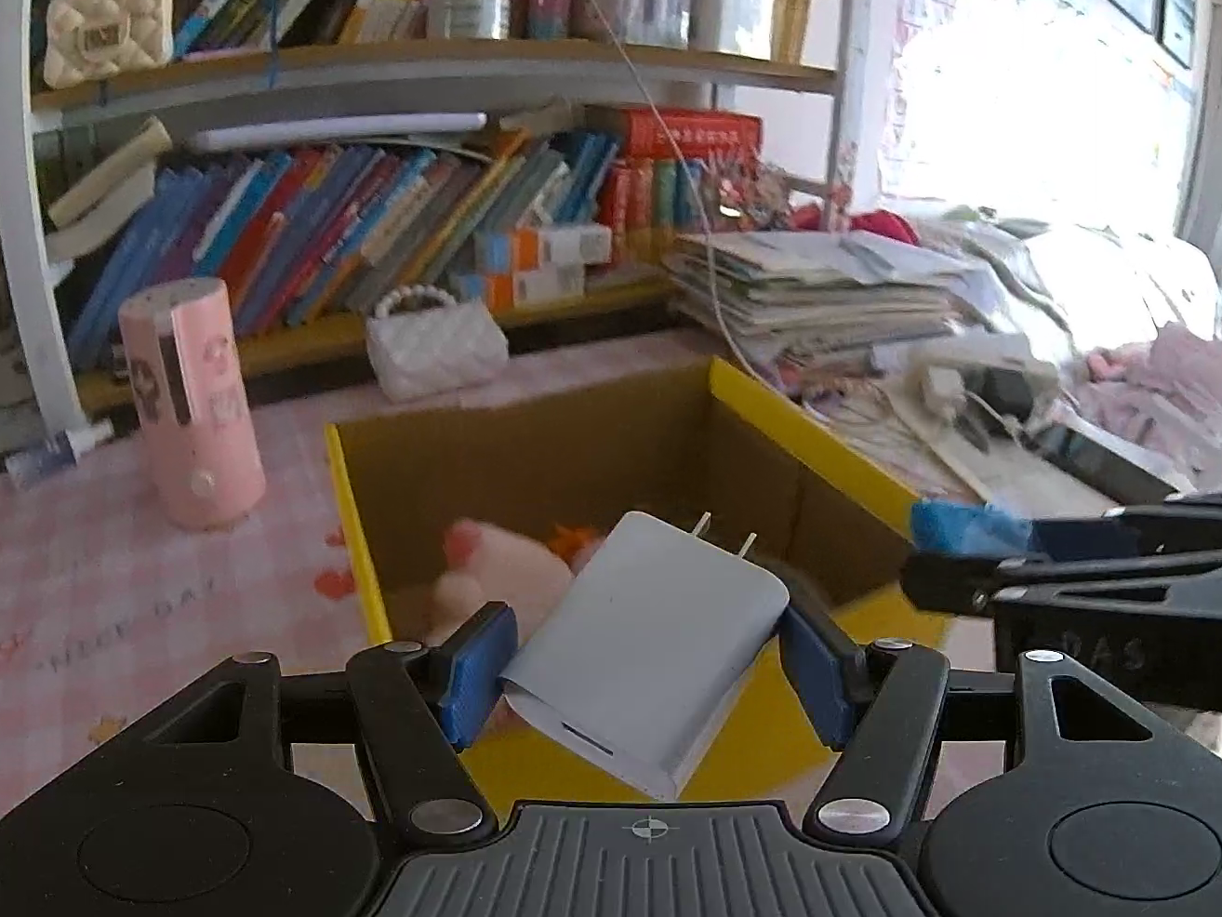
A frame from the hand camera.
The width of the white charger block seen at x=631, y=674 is 39 mm.
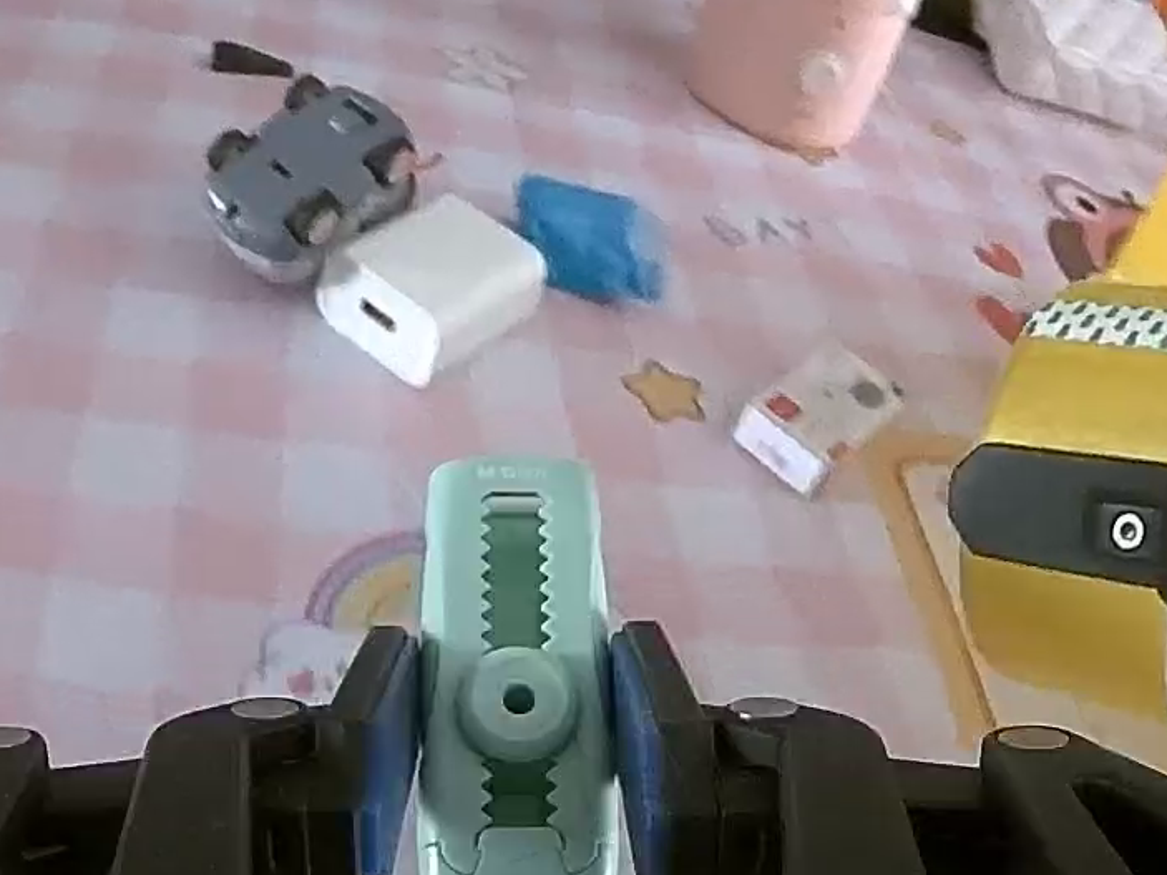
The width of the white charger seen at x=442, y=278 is 58 mm.
